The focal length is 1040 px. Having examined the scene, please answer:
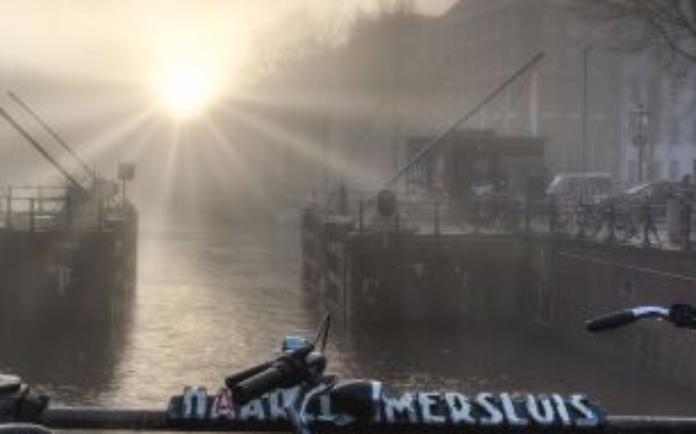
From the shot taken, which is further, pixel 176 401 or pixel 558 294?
pixel 558 294

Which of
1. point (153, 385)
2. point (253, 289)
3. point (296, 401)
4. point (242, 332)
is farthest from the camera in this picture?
point (253, 289)

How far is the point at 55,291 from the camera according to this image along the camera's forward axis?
113 feet

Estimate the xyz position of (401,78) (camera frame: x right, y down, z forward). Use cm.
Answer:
(304, -808, 6108)

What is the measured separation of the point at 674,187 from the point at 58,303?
23724 mm

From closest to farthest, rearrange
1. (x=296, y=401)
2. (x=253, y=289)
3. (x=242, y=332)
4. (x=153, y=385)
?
(x=296, y=401), (x=153, y=385), (x=242, y=332), (x=253, y=289)

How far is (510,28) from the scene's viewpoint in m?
77.3

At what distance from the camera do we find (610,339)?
25384 mm

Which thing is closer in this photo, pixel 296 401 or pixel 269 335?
pixel 296 401

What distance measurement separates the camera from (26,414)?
3.07m

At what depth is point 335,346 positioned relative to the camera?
2819 cm

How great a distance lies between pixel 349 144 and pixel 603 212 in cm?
4075

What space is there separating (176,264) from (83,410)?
140ft

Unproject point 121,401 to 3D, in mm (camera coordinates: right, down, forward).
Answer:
(-4588, 3740, 20949)

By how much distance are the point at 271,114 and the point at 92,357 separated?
165ft

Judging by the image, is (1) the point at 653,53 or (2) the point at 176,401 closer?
(2) the point at 176,401

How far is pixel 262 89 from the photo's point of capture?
3065 inches

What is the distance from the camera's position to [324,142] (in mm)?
67129

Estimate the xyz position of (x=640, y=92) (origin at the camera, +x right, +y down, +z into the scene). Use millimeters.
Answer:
(21132, -9228, 79112)

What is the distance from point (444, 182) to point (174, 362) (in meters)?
24.3

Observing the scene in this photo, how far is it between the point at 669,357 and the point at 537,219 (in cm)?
1364

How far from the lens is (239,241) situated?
189 ft

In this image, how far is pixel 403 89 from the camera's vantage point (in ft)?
201
